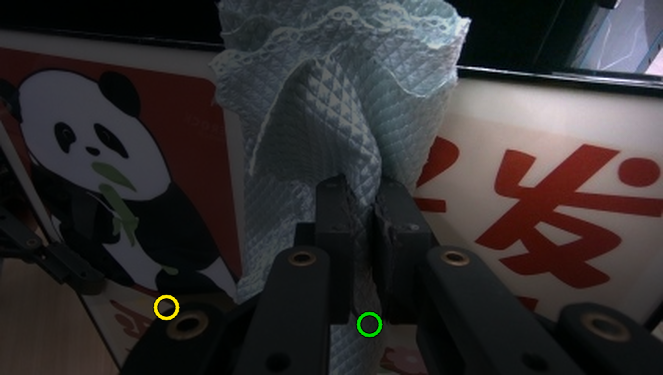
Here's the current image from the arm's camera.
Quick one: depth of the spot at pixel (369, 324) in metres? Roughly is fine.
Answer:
0.09
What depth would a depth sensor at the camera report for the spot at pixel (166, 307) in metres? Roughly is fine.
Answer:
0.21
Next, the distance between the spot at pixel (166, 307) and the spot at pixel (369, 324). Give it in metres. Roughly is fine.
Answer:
0.17
